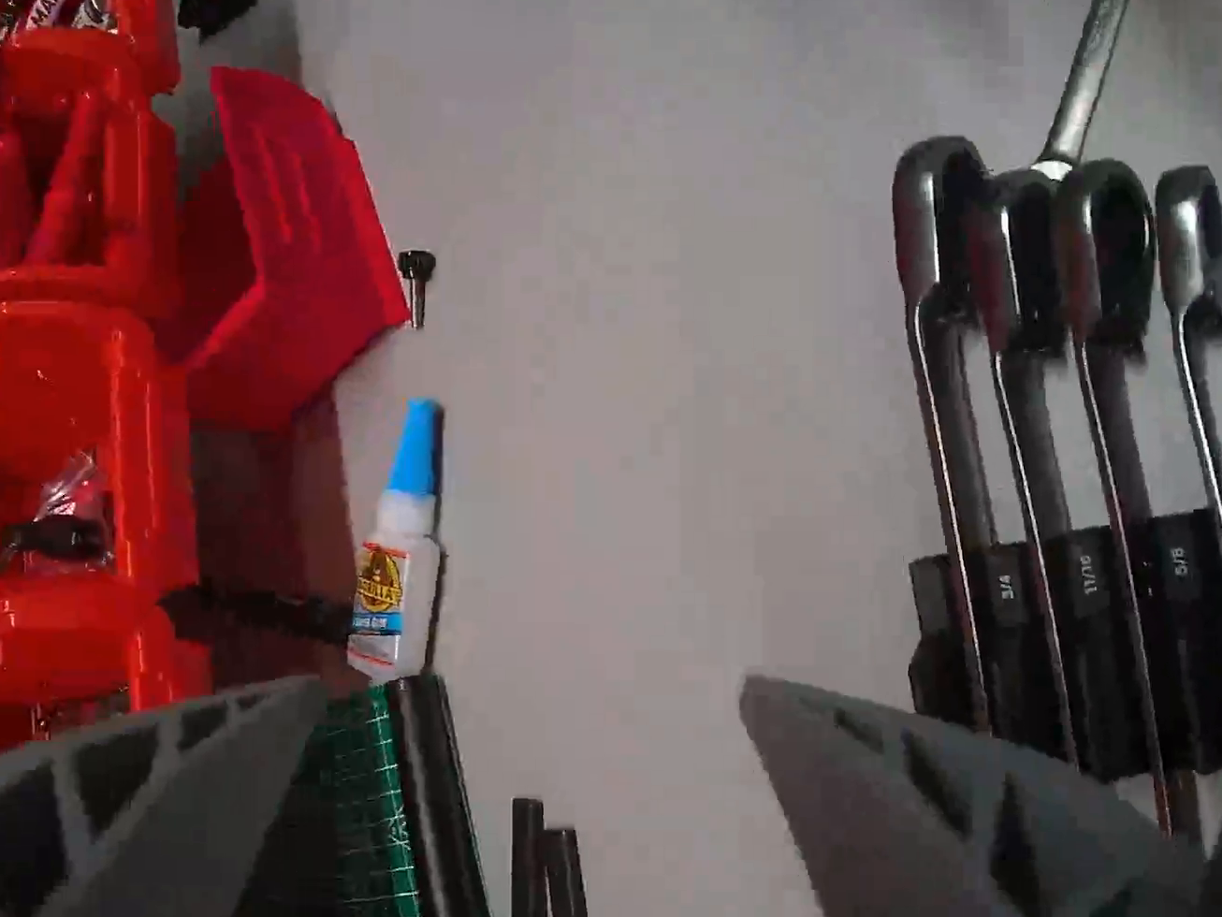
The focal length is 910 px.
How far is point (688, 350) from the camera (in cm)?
29.3
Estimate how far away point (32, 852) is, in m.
0.074
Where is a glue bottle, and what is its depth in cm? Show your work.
Position in the image: (400, 560)
Endpoints: (385, 680), (419, 399)
Size in pixels = sqrt((419 - 385)^2 + (680 - 399)^2) = 283 px
Physical size ≈ 10.9 cm
Distance = focal length * physical size / size in pixels = 910 * 10.9 / 283 = 35.0 cm
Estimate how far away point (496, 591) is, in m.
0.338
